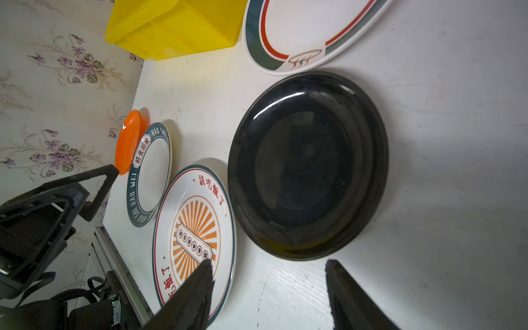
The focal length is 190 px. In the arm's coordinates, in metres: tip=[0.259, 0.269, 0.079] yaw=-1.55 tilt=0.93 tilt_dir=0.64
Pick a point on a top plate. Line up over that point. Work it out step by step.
Top plate: pixel (296, 32)
Spot straight below the gripper: (309, 251)
Error right in the image ≈ -0.011 m
Error up in the image ≈ 0.205 m
Image right, in the arm's axes = (cos(yaw), sin(yaw)) = (cos(-1.55), sin(-1.55)) = (0.021, -1.000)
Image up, in the arm's axes = (-sin(yaw), cos(yaw)) = (1.000, 0.021)
Move = error right · image right + error up · image up = -0.011 · (0.021, -1.000) + 0.205 · (1.000, 0.021) = (0.205, 0.015) m
Goal = tip + move = (0.259, 0.269) + (0.205, 0.015) = (0.464, 0.284) m
Distance to move = √(0.205² + 0.015²) = 0.206 m
Lined up before the move (within 0.02 m)? 0.206 ≥ 0.02, so no
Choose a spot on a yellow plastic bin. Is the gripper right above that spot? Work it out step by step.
Yellow plastic bin: pixel (160, 29)
Spot straight below the gripper: (309, 251)
Error right in the image ≈ -0.196 m
Error up in the image ≈ 0.274 m
Image right, in the arm's axes = (cos(yaw), sin(yaw)) = (cos(-1.55), sin(-1.55)) = (0.021, -1.000)
Image up, in the arm's axes = (-sin(yaw), cos(yaw)) = (1.000, 0.021)
Move = error right · image right + error up · image up = -0.196 · (0.021, -1.000) + 0.274 · (1.000, 0.021) = (0.270, 0.202) m
Goal = tip + move = (0.259, 0.269) + (0.270, 0.202) = (0.529, 0.471) m
Distance to move = √(0.270² + 0.202²) = 0.337 m
Lined up (within 0.02 m)? 0.337 ≥ 0.02, so no
